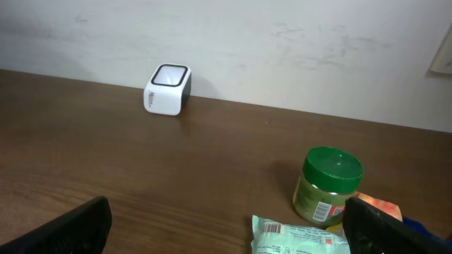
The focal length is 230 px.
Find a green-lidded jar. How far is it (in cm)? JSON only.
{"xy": [330, 177], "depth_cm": 25.5}
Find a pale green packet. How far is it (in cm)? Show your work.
Position in the image: (280, 238)
Opposite edges: (253, 234), (333, 234)
Size in the image = 333 - 253 = 80 px
True size: about 8.2 cm
Depth = focal length * true size / size in the image = 230 * 8.2 / 80 = 23.6 cm
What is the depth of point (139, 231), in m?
0.274
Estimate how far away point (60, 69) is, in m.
0.709
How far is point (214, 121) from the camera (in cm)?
52.8
